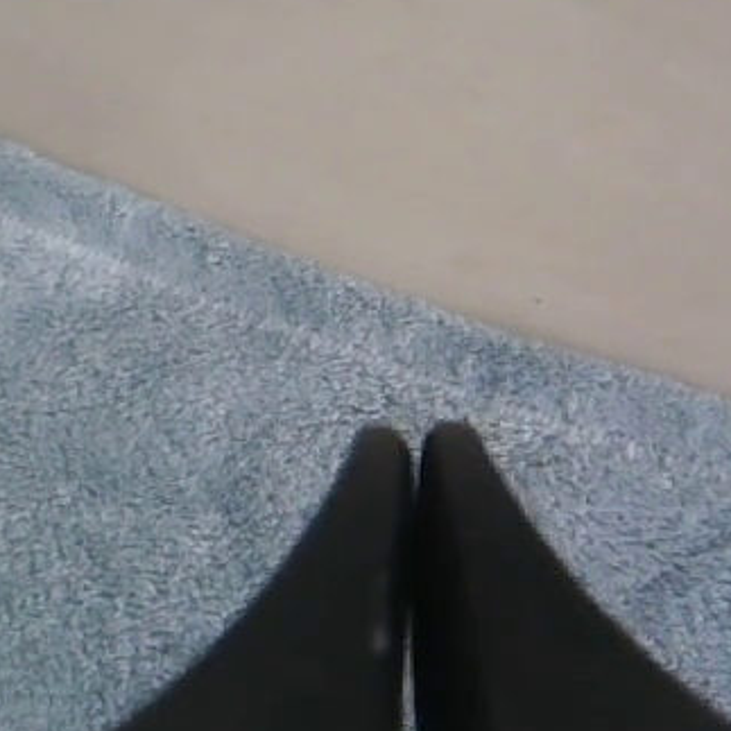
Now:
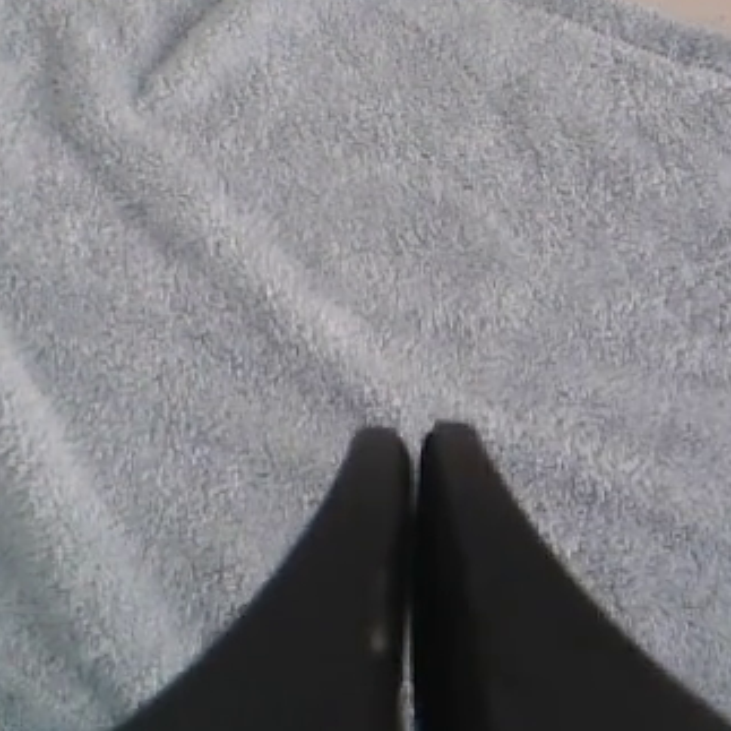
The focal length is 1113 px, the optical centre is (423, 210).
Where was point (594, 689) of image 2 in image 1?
on the gripper
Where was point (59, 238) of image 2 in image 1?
out of view
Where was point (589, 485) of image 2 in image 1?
out of view
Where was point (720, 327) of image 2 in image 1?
out of view
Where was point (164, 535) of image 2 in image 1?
out of view
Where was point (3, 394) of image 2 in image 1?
out of view
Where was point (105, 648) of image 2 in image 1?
out of view
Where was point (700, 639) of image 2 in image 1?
out of view
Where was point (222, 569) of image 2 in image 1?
out of view
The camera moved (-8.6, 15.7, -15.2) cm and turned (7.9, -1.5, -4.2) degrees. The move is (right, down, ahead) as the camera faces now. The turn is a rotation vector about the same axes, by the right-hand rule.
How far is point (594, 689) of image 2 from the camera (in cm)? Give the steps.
Match in image 1: it moves with the camera, so can't triangulate
Depth by eye: about 7.0 cm
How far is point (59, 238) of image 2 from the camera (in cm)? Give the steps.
Match in image 1: out of view, so can't triangulate
Depth by eye: about 41.3 cm
